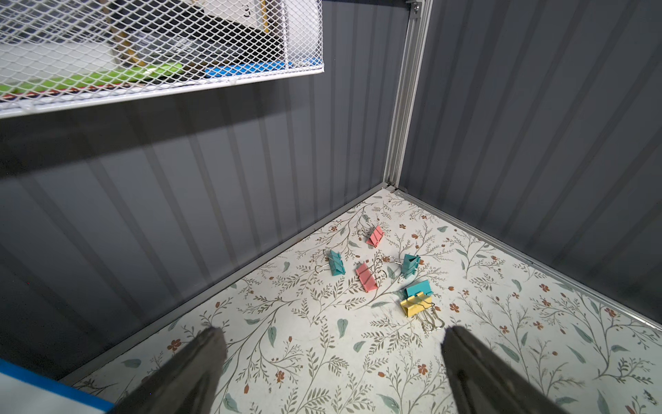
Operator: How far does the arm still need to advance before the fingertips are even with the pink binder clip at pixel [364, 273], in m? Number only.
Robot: 0.299
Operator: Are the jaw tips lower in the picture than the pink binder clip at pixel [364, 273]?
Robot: yes
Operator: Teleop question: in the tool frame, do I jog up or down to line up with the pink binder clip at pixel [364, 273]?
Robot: down
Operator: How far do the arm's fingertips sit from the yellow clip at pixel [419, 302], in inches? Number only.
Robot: 14.3
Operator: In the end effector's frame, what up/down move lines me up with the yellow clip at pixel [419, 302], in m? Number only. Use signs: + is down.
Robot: 0.235
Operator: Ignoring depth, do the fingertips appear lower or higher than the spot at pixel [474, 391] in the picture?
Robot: higher
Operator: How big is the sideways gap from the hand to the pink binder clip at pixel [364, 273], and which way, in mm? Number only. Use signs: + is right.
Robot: 68
